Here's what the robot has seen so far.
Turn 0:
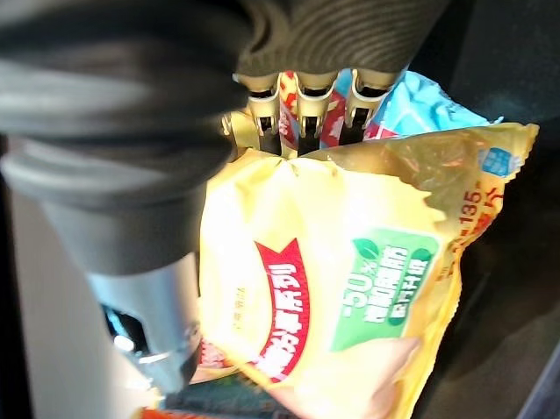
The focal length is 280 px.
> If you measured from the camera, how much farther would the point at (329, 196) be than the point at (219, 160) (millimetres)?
49 mm.
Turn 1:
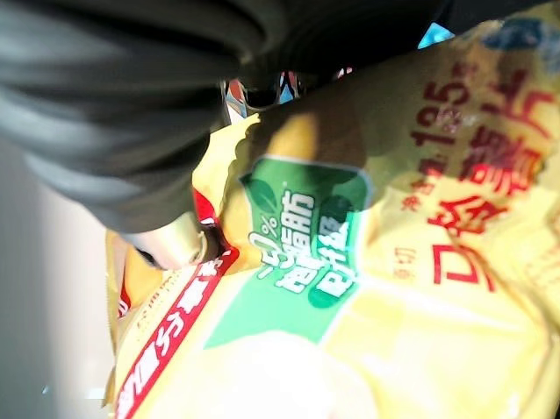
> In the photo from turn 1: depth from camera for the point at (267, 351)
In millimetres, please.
72 mm.
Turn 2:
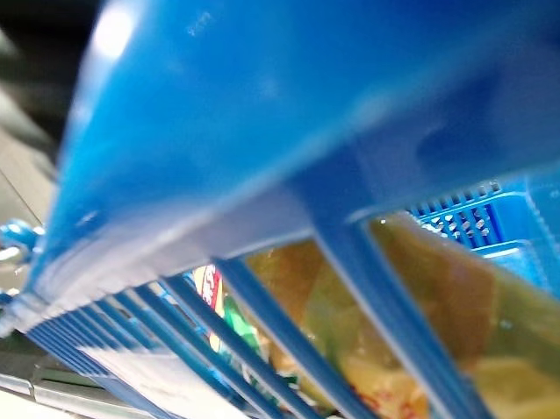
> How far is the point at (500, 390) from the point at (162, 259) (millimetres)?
98 mm.
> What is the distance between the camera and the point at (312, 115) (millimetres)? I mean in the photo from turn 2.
62 mm.
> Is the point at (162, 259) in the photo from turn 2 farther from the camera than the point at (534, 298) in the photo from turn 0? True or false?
False.
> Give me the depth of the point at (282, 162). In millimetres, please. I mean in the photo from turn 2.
61 mm.
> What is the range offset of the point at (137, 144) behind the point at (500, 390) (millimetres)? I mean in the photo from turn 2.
42 mm.
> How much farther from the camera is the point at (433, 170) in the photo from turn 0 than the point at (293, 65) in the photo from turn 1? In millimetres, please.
41 mm.
